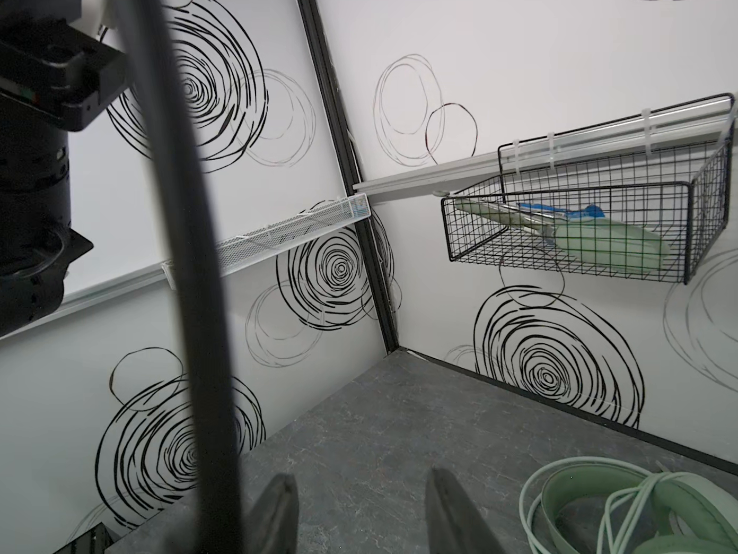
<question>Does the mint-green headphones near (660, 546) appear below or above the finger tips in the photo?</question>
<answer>In the photo, the mint-green headphones near (660, 546) is below the finger tips.</answer>
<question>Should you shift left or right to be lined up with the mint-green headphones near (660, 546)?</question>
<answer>The answer is right.</answer>
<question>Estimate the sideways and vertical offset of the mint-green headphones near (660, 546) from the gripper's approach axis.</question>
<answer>It's 275mm right and 255mm down in the gripper's frame.</answer>
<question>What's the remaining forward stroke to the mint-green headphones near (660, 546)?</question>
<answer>I'd say 122mm.</answer>
